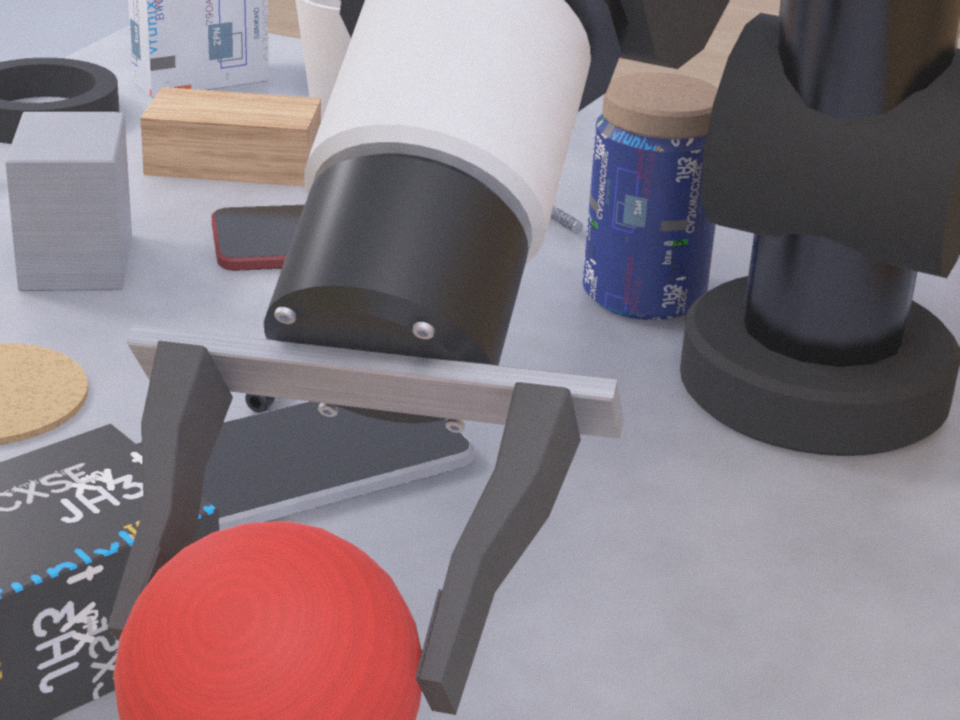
Tell me the distance between the jar seen at <649, 197> and the point at <491, 270>. -> Close to 47.8 cm.
Tell me the distance between the point at <296, 126> and the block seen at <70, 201>. -> Close to 19.2 cm.
Tell me the distance between the point at <717, 132> and the point at <907, 380>. -> Close to 15.0 cm.
Tell me the distance between the point at <67, 639> and the point at <333, 367>. -> Close to 24.9 cm.
Camera distance of the point at <491, 270>? -> Maybe 39.9 cm.
